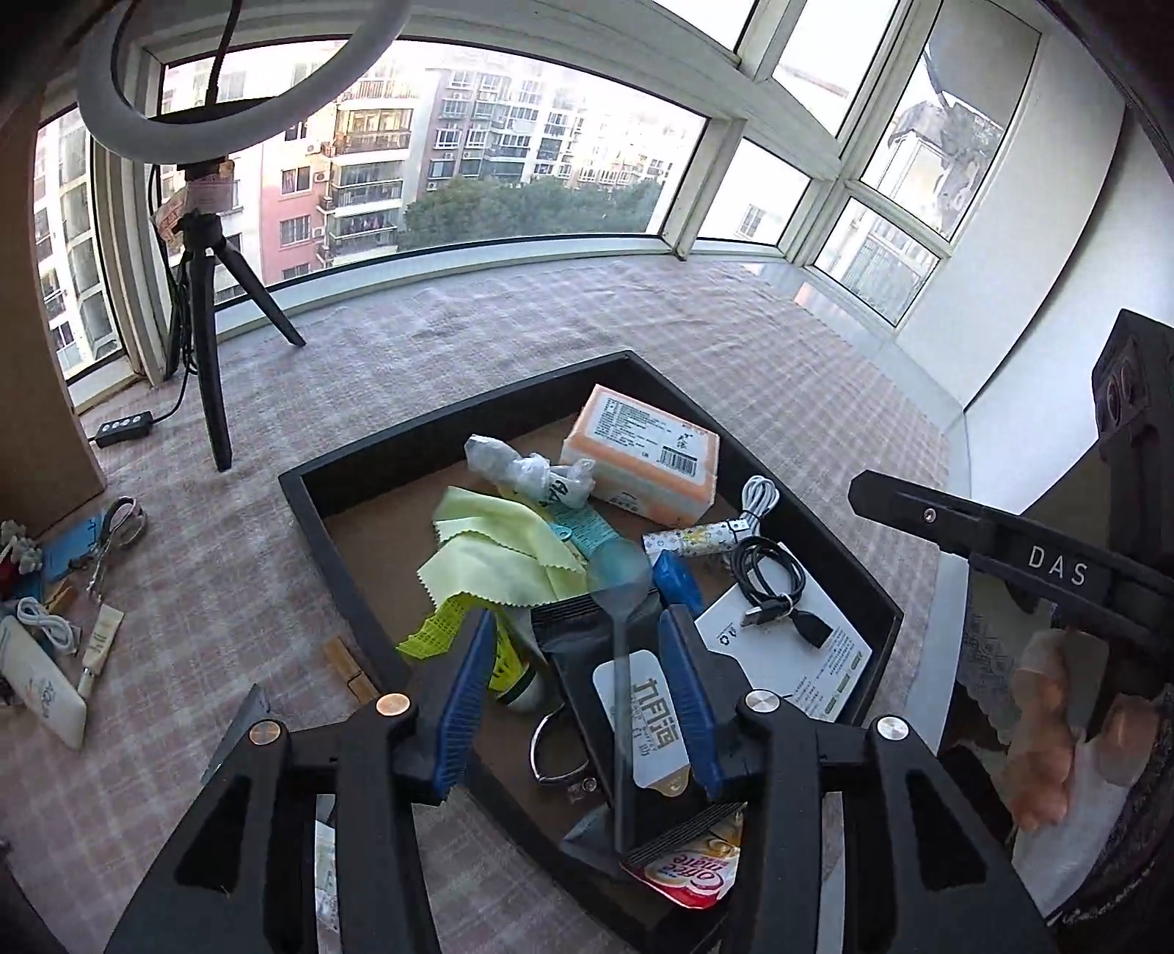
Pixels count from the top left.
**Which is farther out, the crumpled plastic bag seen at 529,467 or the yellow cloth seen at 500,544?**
the crumpled plastic bag

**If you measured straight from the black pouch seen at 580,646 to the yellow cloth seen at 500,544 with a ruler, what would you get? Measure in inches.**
about 2.9 inches

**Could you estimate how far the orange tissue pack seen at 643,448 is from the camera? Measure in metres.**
about 0.320 metres

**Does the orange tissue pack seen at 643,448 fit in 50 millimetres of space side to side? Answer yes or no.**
no

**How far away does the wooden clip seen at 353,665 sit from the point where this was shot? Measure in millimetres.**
about 210 millimetres

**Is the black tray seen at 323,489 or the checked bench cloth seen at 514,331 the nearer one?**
the black tray

